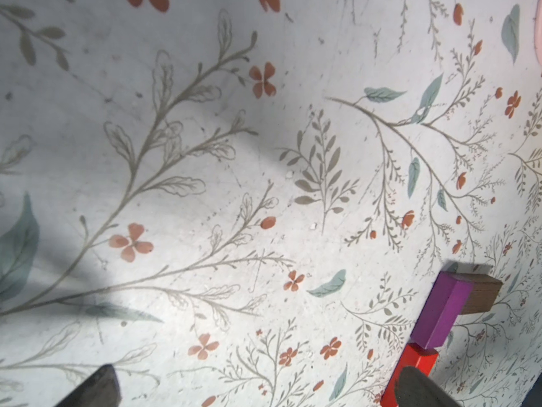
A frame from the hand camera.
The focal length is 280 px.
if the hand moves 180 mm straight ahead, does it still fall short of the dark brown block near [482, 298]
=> nope
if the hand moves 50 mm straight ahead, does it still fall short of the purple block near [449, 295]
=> yep
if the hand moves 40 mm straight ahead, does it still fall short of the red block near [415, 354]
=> yep
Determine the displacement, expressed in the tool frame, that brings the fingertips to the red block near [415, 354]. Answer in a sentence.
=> It's 127 mm to the right, 107 mm down and 97 mm forward.
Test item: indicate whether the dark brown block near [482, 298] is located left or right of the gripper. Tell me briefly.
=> right
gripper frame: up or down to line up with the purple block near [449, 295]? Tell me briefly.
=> Move down.
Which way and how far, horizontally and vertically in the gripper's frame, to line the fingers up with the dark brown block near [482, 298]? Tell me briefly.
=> Go 193 mm to the right and 78 mm down.
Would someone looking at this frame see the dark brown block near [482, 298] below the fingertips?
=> Nope.
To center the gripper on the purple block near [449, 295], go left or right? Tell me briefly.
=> That's right.
